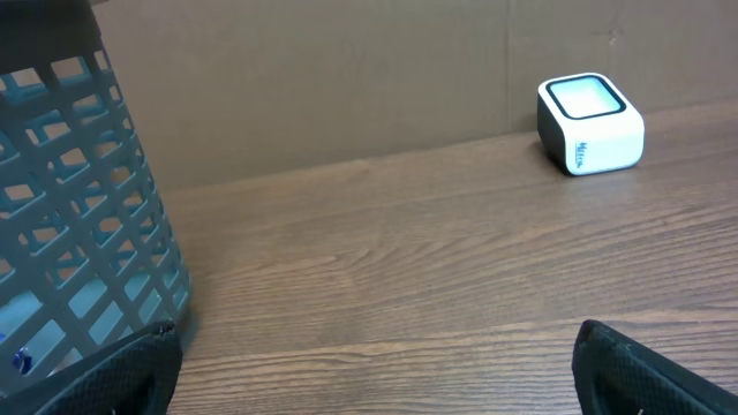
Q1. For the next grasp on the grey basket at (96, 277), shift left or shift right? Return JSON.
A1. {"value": "left"}

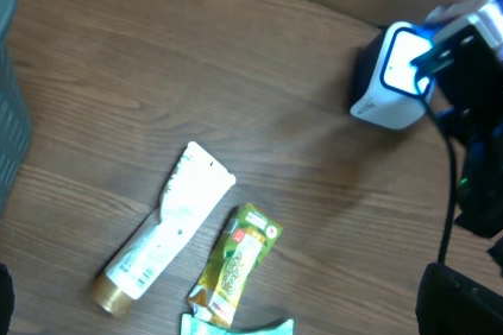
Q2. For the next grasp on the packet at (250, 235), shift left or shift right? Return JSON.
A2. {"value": "right"}

